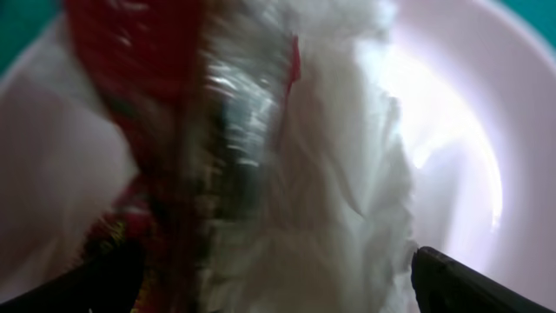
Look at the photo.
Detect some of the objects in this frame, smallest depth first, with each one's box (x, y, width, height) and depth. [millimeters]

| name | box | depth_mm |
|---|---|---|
| red candy wrapper | [65, 0, 234, 312] | 94 |
| white plate | [387, 0, 169, 310] | 95 |
| crumpled white paper | [230, 0, 185, 313] | 110 |

